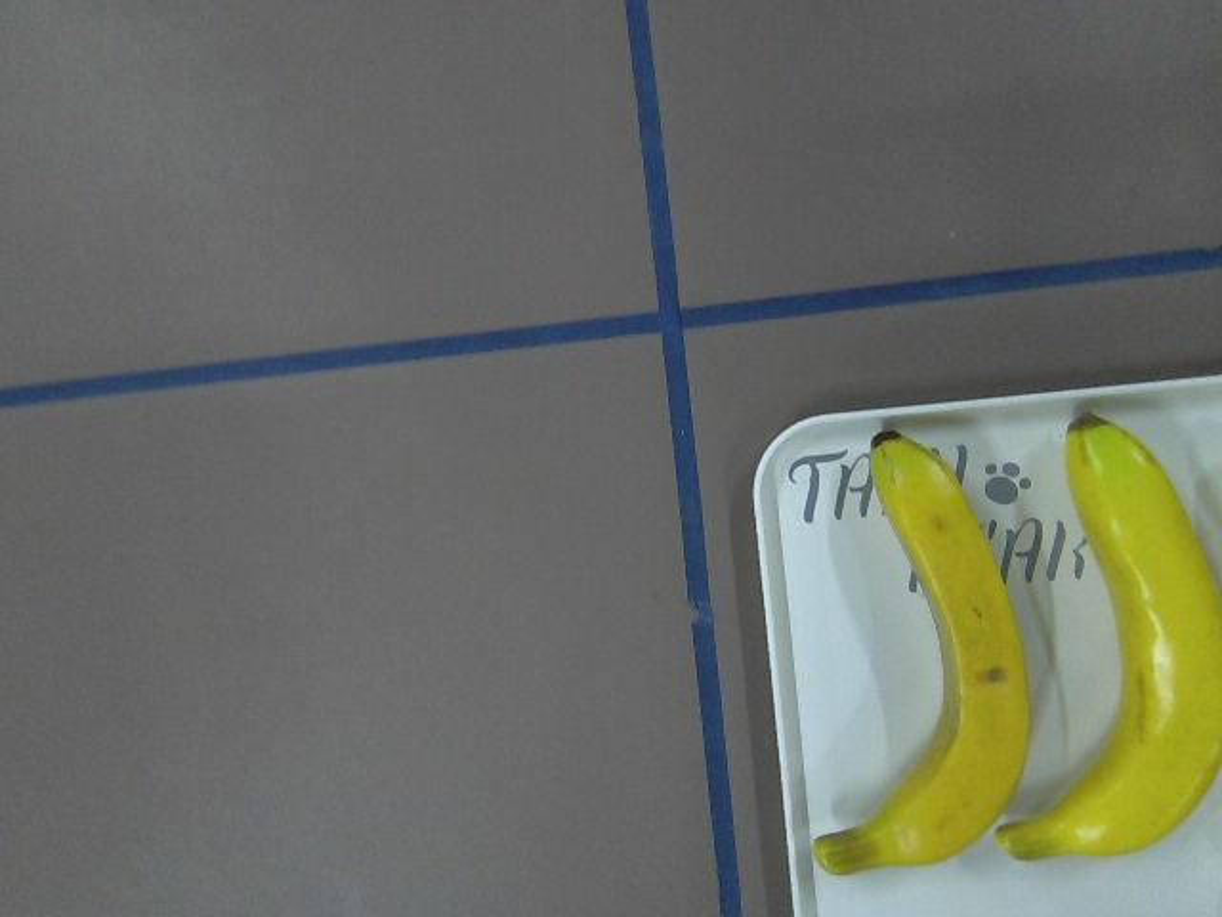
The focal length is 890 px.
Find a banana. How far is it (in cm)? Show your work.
Pixel: (1152, 774)
Opposite edges: (1098, 855), (1166, 475)
Size in pixels = sqrt((1166 - 1098)^2 + (855 - 475)^2) = 386 px
True size ≈ 16.1 cm
Distance from the camera = focal length * true size / size in pixels = 890 * 16.1 / 386 = 37.1 cm
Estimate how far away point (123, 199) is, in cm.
43.6
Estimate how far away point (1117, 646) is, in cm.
39.6
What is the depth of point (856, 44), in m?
0.399
